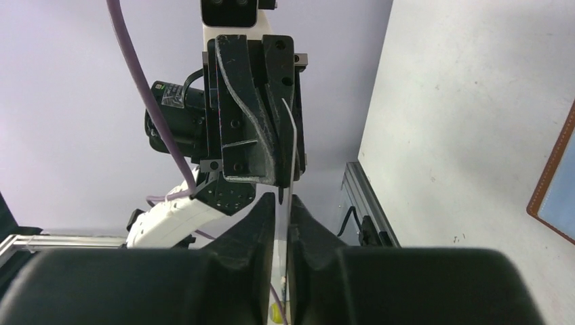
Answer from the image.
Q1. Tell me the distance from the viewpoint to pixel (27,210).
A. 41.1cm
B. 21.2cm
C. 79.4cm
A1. C

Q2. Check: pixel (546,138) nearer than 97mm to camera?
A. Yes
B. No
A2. B

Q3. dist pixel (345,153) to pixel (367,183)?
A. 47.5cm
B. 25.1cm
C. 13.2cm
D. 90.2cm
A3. C

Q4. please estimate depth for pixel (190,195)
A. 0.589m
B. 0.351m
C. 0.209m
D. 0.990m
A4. B

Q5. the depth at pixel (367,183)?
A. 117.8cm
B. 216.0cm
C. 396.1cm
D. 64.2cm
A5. D

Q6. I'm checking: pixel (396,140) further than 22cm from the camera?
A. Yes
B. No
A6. A

